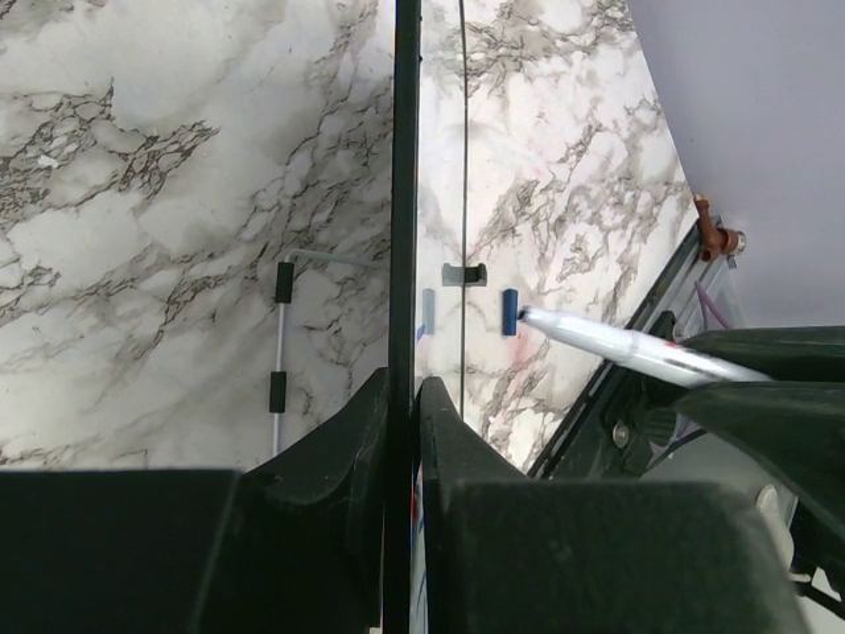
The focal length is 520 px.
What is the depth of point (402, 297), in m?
0.114
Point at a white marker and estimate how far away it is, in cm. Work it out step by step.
Pixel: (643, 353)
Edges: (520, 312), (728, 381)
Size in the image = sqrt((728 - 520)**2 + (381 - 312)**2) = 219 px
Actual size ~ 5.7 cm
Depth = focal length * actual size / size in the image = 520 * 5.7 / 219 = 13.5 cm
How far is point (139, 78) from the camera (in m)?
0.286
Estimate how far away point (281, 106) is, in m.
0.339
